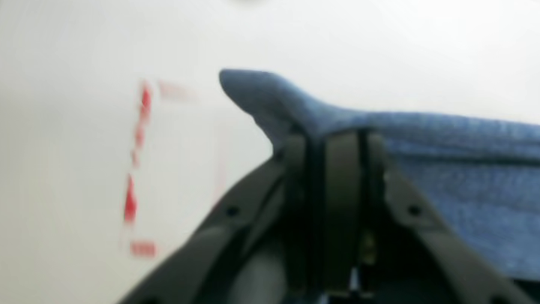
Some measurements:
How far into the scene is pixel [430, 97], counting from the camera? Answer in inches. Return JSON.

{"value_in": 18.3}

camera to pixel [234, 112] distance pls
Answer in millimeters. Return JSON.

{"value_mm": 444}

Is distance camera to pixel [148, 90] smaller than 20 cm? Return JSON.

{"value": false}

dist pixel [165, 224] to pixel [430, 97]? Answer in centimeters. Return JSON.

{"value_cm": 32.2}

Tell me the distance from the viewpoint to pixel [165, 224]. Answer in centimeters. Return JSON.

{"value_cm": 39.5}

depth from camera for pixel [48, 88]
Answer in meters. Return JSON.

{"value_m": 0.442}

